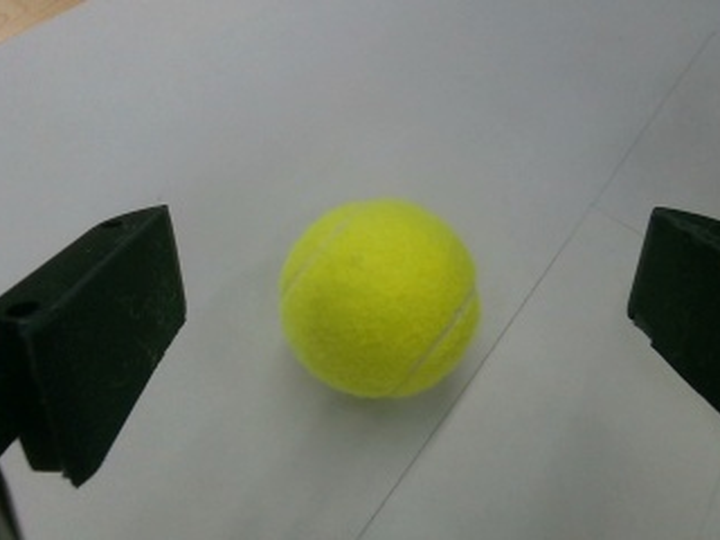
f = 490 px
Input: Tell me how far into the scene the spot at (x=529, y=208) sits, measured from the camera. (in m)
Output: Its depth is about 0.231 meters.
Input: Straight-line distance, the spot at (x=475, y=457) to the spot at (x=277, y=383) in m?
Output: My estimate is 0.076 meters.
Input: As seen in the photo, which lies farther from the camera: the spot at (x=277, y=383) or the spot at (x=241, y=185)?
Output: I think the spot at (x=241, y=185).
